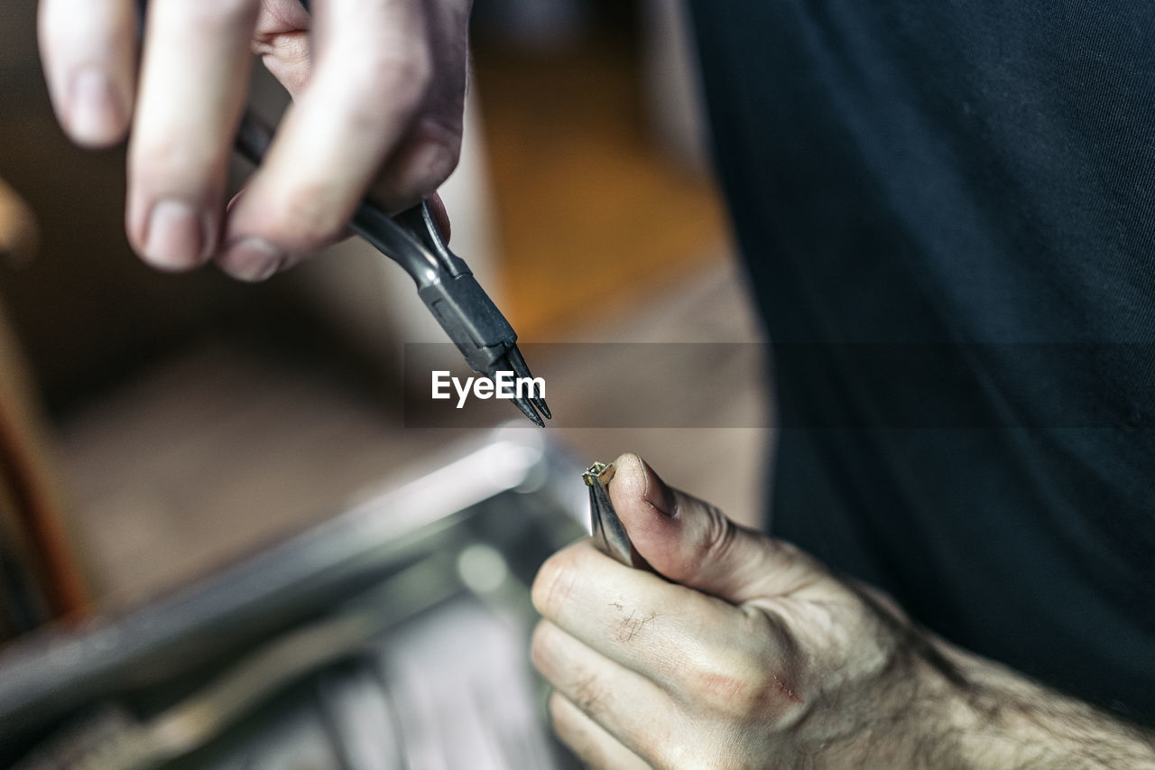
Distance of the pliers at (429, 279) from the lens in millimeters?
244 millimeters.
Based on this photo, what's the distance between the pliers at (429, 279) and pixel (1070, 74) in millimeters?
They're about 171 millimeters apart.
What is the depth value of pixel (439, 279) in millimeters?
Its depth is about 244 millimeters.
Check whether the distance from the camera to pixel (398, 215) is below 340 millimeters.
Yep.
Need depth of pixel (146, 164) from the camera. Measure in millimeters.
The depth is 215 millimeters.
